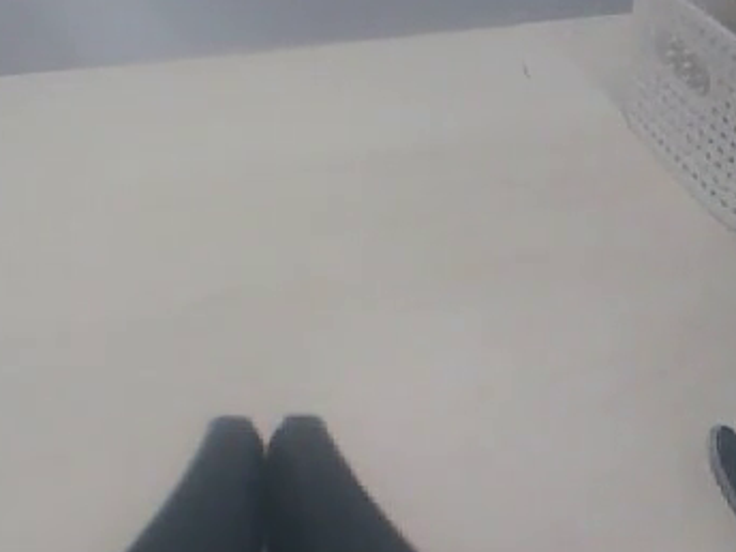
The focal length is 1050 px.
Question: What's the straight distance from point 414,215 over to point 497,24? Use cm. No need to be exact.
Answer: 29

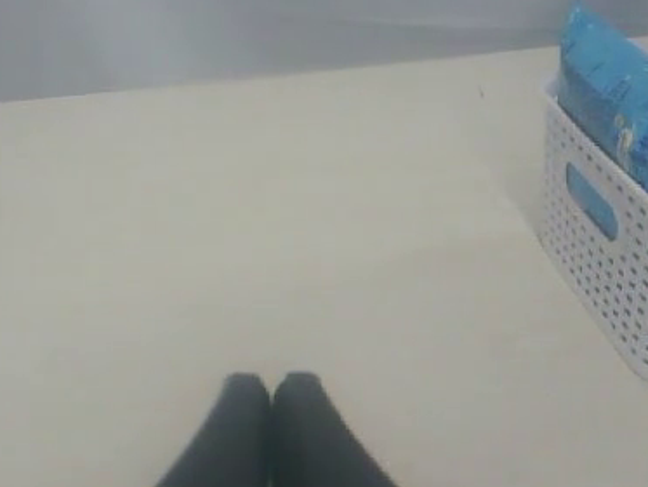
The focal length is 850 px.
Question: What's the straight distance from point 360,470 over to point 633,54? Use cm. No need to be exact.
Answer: 31

